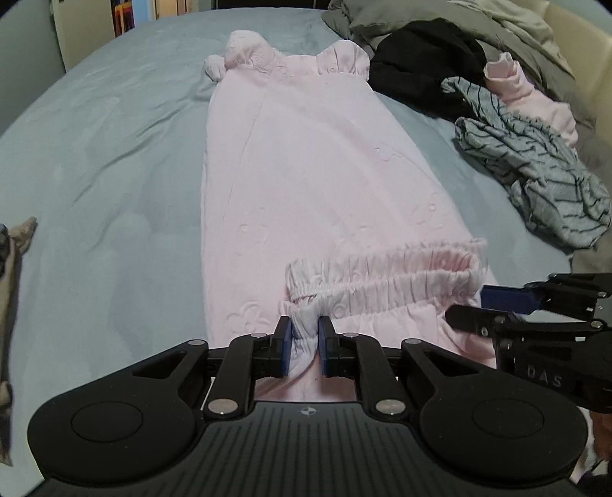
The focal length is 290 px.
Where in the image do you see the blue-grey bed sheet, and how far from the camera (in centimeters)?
[96,153], 26.8 centimeters

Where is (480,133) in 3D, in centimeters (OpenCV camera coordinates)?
(24.0, -17.0, 31.7)

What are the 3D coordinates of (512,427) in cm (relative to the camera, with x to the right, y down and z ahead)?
(4.7, 3.9, 4.4)

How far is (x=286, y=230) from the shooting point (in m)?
0.200

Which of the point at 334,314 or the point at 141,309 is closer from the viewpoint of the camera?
the point at 334,314

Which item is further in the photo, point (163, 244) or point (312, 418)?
point (163, 244)

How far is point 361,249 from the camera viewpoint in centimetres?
18.6

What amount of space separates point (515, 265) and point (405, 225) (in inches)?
5.87

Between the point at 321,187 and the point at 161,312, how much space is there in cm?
15.8

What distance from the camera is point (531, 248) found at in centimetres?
26.3

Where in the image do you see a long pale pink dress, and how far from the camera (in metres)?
(306,172), 0.238 metres

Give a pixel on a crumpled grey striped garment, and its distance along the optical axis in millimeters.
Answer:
(535, 172), 256 millimeters

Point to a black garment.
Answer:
(420,57)

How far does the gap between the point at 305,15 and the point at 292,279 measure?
123.6 centimetres

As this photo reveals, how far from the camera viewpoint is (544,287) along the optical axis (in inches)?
5.89

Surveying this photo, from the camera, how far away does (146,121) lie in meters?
0.308

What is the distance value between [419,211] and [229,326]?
18.1cm

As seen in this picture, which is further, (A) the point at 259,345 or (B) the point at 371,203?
(B) the point at 371,203

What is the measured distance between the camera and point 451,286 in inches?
6.89

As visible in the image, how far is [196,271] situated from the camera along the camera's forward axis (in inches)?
7.98

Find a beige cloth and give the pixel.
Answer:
(15, 268)

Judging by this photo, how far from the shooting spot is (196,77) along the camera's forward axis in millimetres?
396

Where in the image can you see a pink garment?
[535, 99]
